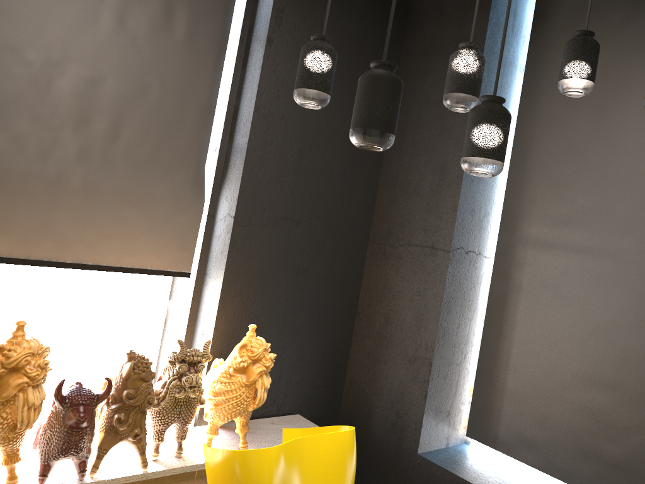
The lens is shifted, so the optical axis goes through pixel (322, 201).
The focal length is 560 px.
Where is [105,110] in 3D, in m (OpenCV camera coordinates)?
(-1.11, -0.46, 2.84)

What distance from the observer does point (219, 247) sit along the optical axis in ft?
10.5

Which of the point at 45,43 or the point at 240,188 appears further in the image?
the point at 240,188

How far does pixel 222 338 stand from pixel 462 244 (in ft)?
5.03

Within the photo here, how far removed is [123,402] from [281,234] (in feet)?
4.39

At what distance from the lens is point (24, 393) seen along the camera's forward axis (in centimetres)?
204

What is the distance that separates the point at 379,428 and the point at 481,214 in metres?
1.50

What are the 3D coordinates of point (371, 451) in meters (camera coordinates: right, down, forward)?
(0.31, 1.59, 3.55)

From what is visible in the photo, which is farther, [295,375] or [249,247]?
[295,375]

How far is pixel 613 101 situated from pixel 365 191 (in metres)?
1.58

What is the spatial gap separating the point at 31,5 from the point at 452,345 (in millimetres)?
2929

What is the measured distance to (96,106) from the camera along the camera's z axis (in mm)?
2813

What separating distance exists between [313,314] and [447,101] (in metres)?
28.6

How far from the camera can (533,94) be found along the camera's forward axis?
3.57 meters

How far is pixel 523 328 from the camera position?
338cm

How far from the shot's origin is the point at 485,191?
353 cm

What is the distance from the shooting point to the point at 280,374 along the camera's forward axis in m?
3.45

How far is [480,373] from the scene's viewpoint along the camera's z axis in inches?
140

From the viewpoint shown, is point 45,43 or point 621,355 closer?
point 45,43

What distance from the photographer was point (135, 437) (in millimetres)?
2404

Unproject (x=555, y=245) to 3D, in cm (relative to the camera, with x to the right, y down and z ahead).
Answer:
(138, 26, 331)

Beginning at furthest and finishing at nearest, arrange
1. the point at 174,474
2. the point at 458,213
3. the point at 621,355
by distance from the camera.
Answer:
the point at 458,213, the point at 621,355, the point at 174,474

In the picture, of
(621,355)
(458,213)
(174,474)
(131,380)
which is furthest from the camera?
(458,213)
